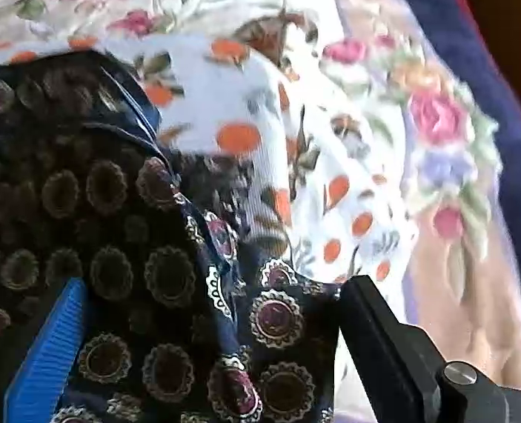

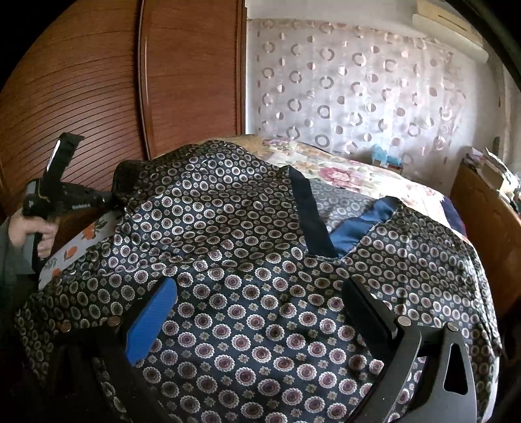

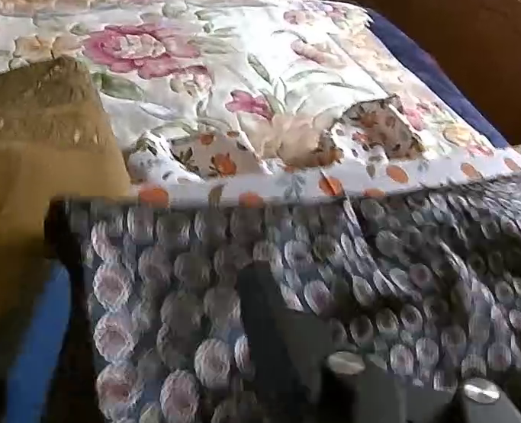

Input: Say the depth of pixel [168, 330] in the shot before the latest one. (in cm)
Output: Along the camera's viewing axis, pixel [168, 330] in the shot before the latest one is 15.7 cm out.
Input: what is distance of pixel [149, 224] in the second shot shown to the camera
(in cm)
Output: The distance from the camera to pixel [149, 224] in the second shot shown is 25.5 cm.
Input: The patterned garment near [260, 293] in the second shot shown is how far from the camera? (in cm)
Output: Measured from the camera, the patterned garment near [260, 293] in the second shot shown is 19.8 cm away.
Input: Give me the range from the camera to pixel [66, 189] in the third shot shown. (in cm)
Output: The range from the camera to pixel [66, 189] in the third shot shown is 20.4 cm.
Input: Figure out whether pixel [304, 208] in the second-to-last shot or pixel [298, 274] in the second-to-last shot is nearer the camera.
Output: Comparing how far pixel [298, 274] in the second-to-last shot and pixel [304, 208] in the second-to-last shot are from the camera, the nearer is pixel [298, 274] in the second-to-last shot.
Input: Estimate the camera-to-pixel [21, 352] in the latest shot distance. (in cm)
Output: The estimated depth of pixel [21, 352] in the latest shot from the camera is 7.6 cm.
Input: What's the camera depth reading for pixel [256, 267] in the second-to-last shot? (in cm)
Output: Pixel [256, 267] in the second-to-last shot sits 22.3 cm from the camera.
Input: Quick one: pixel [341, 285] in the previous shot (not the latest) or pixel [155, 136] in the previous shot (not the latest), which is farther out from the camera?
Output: Checking pixel [155, 136] in the previous shot (not the latest) against pixel [341, 285] in the previous shot (not the latest), the farther from the camera turns out to be pixel [155, 136] in the previous shot (not the latest).
